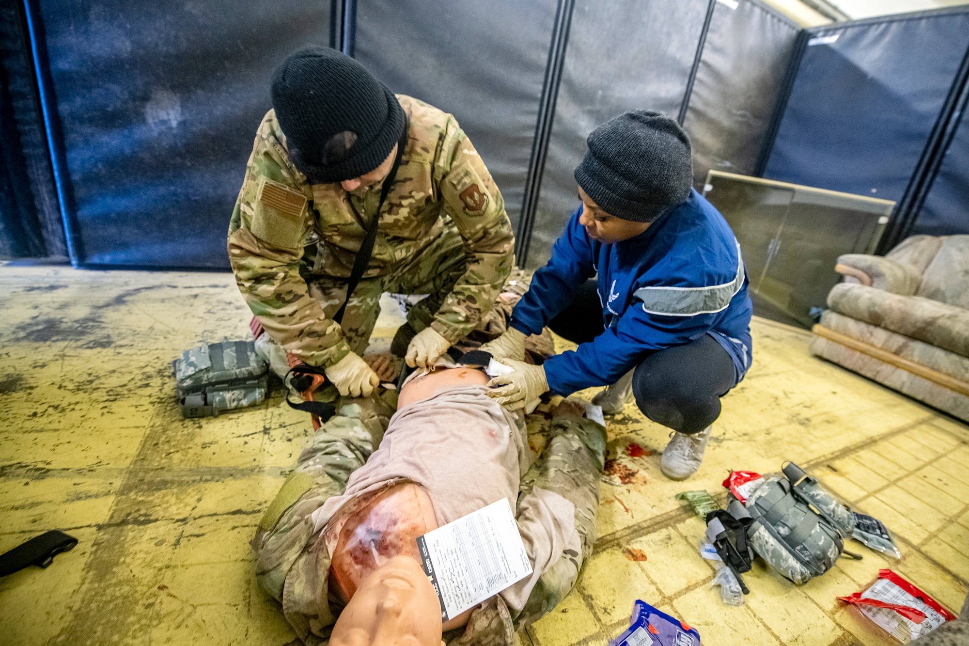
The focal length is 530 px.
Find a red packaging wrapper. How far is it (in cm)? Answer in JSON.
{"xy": [899, 607], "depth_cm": 89.9}
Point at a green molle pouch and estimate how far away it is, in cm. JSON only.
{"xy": [220, 378], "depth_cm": 118.9}
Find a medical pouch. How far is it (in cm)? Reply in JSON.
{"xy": [796, 525], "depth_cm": 95.7}
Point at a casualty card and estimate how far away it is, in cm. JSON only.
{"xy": [474, 558], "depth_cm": 75.6}
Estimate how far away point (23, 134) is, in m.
1.637
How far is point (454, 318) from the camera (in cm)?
122.6
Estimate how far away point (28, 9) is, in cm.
151.9
